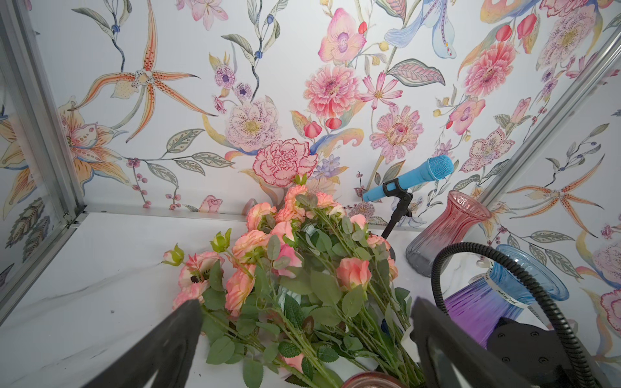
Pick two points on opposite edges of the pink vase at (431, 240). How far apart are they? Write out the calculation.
True span ≈ 22.7 cm
Opposite edges: (409, 263), (474, 200)
Span in the image = √((474 − 409)² + (263 − 200)²) = 91 px
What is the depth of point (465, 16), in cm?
45.4
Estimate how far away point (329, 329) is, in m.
0.357
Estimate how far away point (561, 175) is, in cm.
63.6
